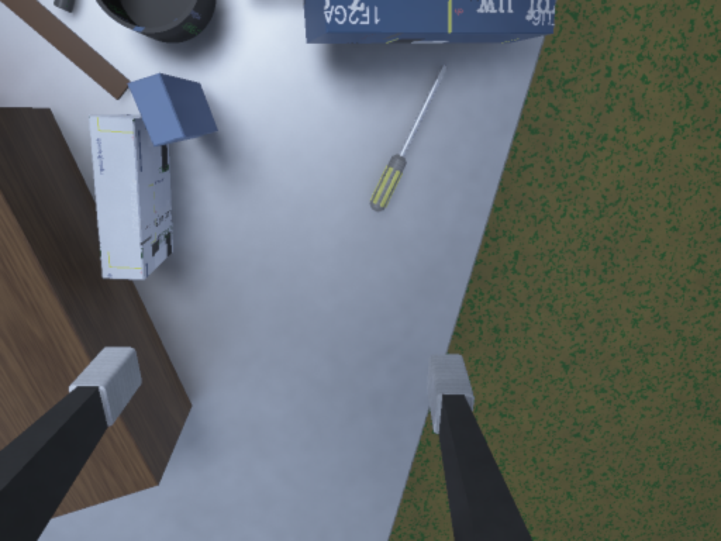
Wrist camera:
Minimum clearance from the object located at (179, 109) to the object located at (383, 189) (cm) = 11.5 centimeters
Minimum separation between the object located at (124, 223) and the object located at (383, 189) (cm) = 14.1 centimeters
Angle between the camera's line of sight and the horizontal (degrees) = 72°
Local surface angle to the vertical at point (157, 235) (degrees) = 0°
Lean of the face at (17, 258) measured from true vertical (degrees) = 90°
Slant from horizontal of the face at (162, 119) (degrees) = 0°
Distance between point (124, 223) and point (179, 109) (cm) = 7.7 centimeters
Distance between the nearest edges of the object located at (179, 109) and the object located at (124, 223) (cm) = 1.2 centimeters
